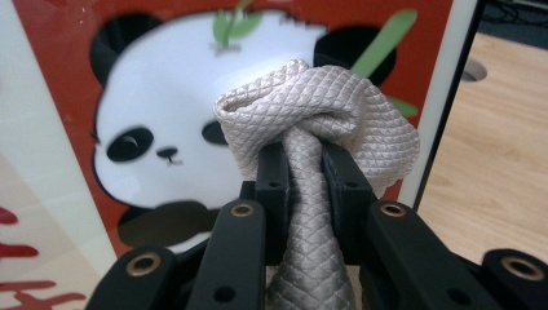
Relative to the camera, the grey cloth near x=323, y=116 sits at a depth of 9.5 cm.
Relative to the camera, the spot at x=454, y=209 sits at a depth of 21.1 cm.
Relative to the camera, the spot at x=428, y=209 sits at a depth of 21.2 cm.
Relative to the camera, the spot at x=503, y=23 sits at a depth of 143.5 cm.
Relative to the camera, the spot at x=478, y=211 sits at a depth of 21.0 cm.
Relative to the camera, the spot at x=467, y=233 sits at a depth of 20.0 cm.
